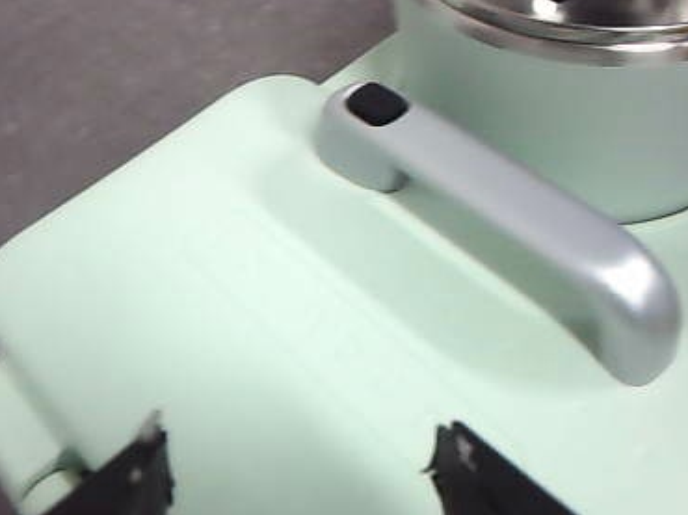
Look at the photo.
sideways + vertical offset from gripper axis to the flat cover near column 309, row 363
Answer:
Right: 0.1 centimeters and down: 5.9 centimeters.
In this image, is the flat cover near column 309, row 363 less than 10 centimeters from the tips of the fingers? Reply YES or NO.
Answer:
NO.
